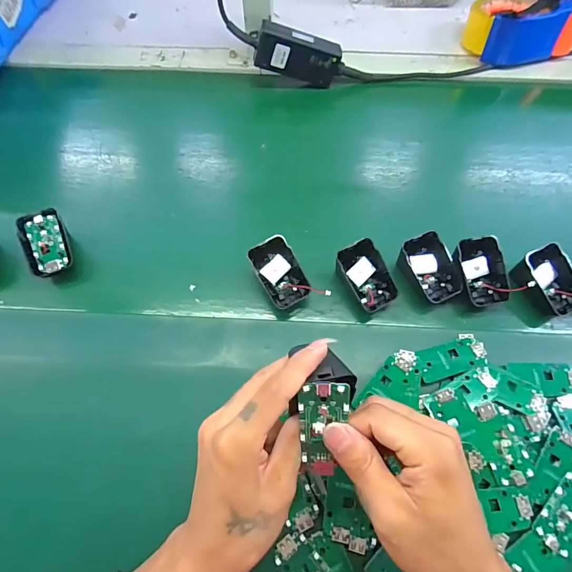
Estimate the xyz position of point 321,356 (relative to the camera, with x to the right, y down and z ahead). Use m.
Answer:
(0.022, 0.044, 0.237)

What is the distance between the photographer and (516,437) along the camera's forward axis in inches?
12.37

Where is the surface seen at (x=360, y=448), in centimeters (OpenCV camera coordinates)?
(4.5, 9.8, 22.6)

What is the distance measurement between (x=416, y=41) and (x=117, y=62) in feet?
1.564

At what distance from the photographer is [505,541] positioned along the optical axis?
288 mm

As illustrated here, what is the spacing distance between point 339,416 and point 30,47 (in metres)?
0.734

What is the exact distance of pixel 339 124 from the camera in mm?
645

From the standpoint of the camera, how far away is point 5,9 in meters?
0.590

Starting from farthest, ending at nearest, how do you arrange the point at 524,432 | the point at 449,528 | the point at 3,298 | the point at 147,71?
the point at 147,71
the point at 3,298
the point at 524,432
the point at 449,528

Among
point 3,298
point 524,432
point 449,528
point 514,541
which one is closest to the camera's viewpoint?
point 449,528

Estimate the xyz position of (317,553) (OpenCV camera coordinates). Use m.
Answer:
(0.024, 0.206, 0.290)

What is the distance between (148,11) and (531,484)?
0.857 m

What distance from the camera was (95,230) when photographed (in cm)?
44.7

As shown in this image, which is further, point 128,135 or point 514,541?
point 128,135

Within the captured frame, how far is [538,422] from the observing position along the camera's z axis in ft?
1.055

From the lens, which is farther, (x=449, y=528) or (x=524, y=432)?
(x=524, y=432)

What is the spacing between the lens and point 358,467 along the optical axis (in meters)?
0.223

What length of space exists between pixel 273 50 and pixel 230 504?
529 millimetres

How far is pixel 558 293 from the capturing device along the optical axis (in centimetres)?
38.2

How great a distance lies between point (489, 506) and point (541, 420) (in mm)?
87

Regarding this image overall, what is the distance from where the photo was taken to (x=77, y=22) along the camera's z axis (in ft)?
2.077

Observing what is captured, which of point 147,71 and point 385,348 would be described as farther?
point 147,71

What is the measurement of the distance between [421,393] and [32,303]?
40.9cm
